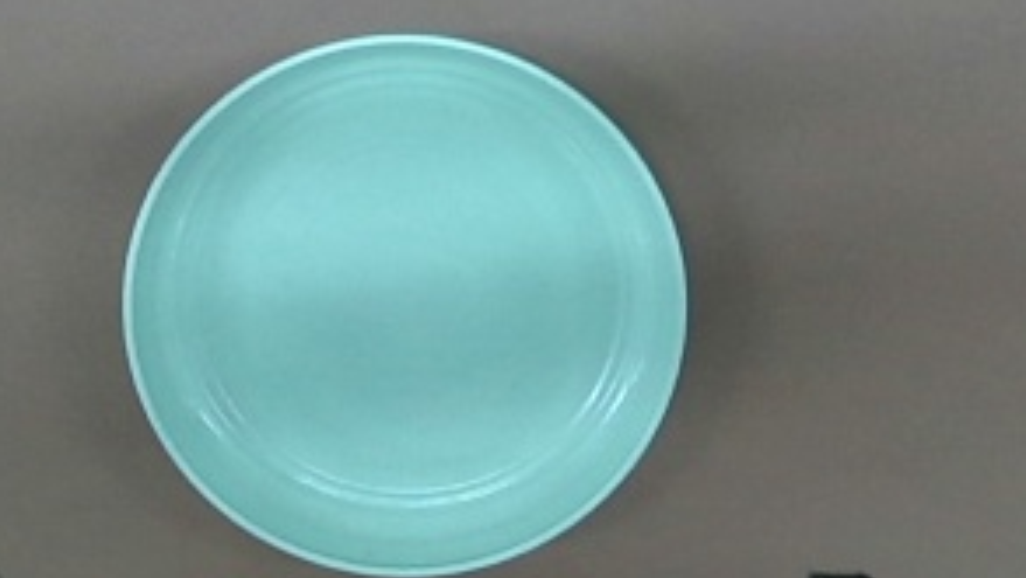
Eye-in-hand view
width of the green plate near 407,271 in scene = 197 mm
